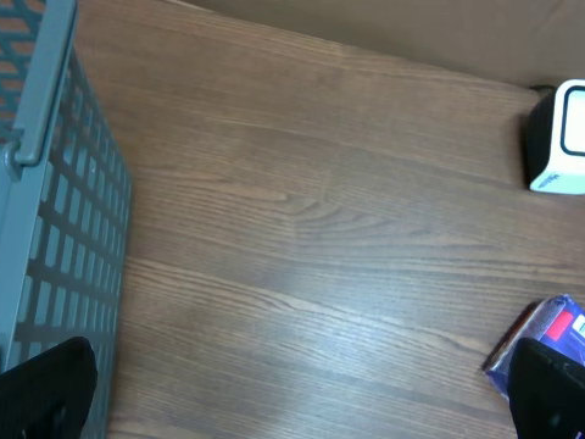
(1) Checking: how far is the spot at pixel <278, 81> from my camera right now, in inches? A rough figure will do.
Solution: 22 in
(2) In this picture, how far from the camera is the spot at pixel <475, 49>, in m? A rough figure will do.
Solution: 0.55 m
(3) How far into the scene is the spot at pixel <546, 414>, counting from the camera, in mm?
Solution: 75 mm
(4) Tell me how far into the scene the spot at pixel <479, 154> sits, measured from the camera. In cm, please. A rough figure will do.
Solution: 54 cm
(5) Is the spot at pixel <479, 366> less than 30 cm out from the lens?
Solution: no
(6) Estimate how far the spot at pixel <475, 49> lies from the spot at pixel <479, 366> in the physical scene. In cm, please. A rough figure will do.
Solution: 42 cm
